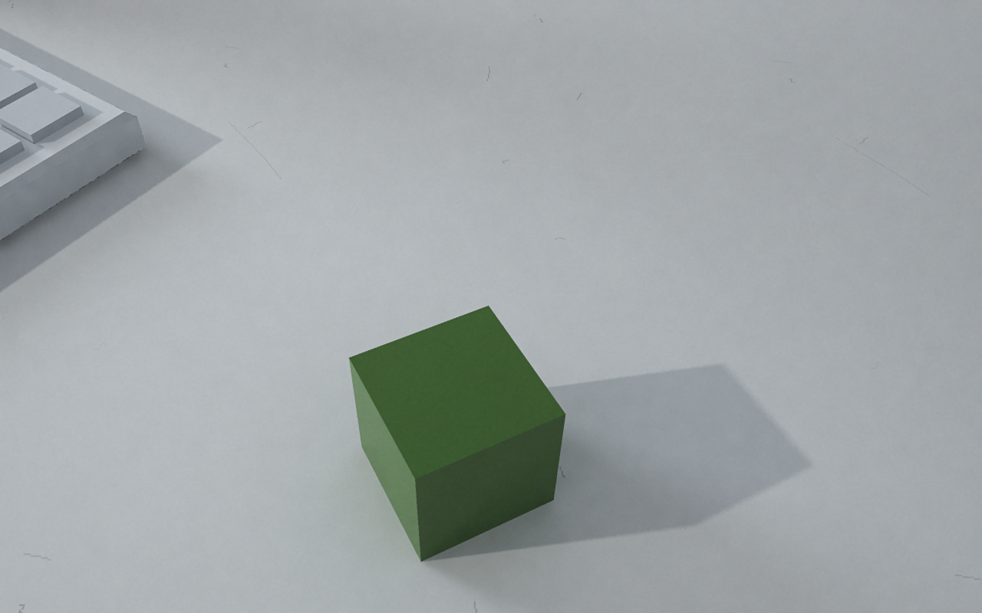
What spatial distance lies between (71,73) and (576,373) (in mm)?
191

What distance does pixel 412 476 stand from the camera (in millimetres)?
158

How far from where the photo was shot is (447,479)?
0.531 feet

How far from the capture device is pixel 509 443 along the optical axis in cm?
16.4

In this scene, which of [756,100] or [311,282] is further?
[756,100]

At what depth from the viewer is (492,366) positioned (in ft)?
0.57

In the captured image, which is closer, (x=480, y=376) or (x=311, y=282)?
(x=480, y=376)

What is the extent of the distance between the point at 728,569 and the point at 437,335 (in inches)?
2.87

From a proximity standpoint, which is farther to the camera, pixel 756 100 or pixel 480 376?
pixel 756 100

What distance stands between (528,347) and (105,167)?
0.13 m

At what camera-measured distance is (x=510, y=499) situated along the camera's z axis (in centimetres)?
17.9

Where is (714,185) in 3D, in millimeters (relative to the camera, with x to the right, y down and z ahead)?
(63, -34, 258)

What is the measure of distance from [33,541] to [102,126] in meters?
0.12

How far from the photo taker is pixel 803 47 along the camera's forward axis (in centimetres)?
30.8

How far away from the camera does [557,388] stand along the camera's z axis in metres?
0.21

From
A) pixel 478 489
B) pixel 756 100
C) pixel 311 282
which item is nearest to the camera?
pixel 478 489

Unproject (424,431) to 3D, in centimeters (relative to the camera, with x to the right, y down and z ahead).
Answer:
(-1.2, 2.2, 16.3)

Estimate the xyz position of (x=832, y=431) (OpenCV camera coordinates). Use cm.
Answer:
(7.5, 2.7, 20.2)

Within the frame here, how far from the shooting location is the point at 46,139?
0.24 m

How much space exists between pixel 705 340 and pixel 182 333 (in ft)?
0.41

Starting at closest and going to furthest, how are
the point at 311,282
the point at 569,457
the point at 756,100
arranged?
1. the point at 569,457
2. the point at 311,282
3. the point at 756,100

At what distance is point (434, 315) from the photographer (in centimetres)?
22.2

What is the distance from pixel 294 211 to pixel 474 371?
0.10 metres
